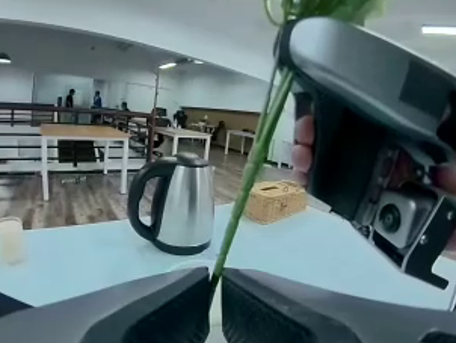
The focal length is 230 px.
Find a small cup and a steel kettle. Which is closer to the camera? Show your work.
Small cup: at (8, 237), depth ≈ 32.8 cm
Steel kettle: at (178, 204), depth ≈ 48.2 cm
Compare the depths: 32.8 < 48.2
Closer to the camera: small cup
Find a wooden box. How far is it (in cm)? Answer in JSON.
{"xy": [275, 201], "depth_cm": 70.3}
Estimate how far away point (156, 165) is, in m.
0.472
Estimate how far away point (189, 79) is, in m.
5.192
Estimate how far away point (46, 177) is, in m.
2.064
